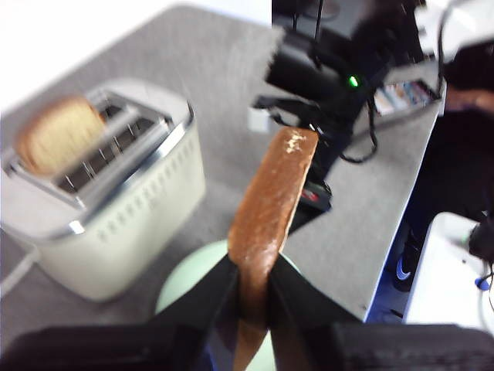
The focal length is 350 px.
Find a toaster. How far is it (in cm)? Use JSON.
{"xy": [100, 218], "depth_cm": 36.0}
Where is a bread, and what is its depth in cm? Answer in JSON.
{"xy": [64, 129], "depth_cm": 40.1}
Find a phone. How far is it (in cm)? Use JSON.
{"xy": [404, 97], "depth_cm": 75.8}
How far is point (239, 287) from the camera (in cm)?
10.9
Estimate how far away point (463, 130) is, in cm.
93.9
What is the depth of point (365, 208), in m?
0.58
